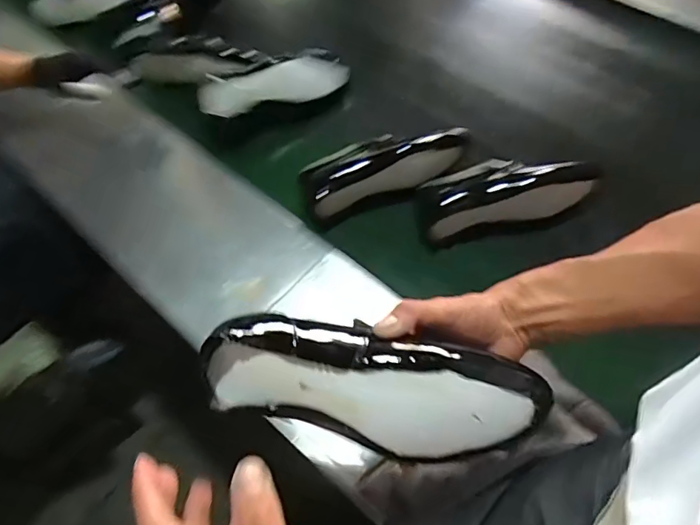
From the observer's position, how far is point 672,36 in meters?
0.963

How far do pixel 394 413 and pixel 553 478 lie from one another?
154mm

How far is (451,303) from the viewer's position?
424 mm

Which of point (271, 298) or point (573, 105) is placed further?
point (573, 105)

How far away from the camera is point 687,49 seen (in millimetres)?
946

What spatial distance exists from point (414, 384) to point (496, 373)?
64 millimetres

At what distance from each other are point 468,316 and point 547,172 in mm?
393

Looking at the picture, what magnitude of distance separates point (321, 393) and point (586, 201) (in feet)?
1.860

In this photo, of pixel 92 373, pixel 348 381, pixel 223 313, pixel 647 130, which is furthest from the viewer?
pixel 92 373

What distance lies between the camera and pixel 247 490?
0.302 meters

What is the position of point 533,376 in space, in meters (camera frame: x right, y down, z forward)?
(0.144, 0.090, 0.412)

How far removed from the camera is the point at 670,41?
0.959m

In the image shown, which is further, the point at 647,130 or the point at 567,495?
the point at 647,130

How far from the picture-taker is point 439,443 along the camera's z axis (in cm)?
39.0

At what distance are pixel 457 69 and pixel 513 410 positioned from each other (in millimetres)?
747

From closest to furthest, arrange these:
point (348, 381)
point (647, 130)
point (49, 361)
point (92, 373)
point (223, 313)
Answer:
point (348, 381), point (223, 313), point (647, 130), point (49, 361), point (92, 373)

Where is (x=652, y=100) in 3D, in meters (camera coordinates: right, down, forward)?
(0.528, -0.282, 0.912)

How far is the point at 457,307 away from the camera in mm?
423

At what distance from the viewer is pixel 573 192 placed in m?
0.736

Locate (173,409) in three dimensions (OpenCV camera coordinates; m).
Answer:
(-0.417, 0.347, 1.235)

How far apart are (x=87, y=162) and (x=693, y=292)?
92.9cm

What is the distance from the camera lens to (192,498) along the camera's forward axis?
385 millimetres
